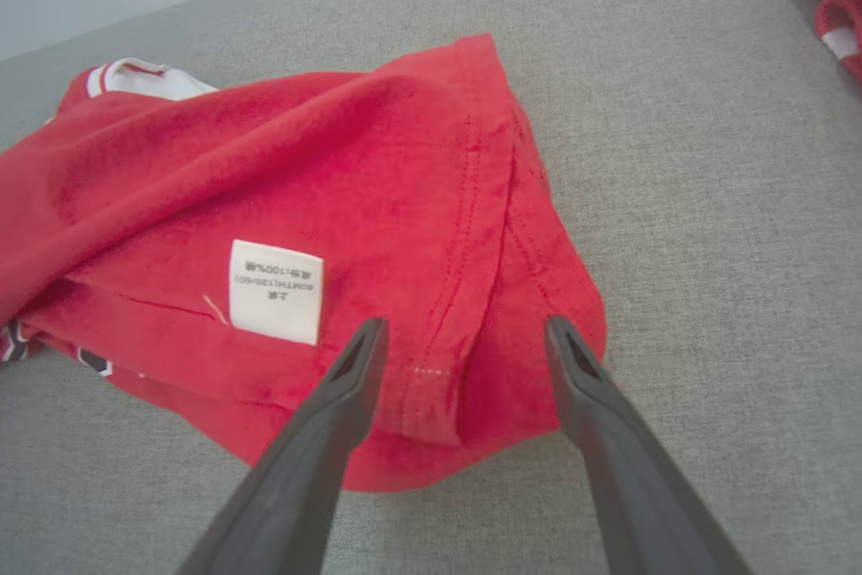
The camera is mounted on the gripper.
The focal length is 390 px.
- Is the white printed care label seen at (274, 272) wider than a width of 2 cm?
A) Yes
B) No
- A
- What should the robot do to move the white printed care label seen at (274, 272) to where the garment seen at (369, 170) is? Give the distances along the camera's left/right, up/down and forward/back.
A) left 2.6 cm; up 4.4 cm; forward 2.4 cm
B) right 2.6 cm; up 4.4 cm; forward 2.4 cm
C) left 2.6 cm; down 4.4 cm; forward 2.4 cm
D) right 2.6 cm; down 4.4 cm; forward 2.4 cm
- B
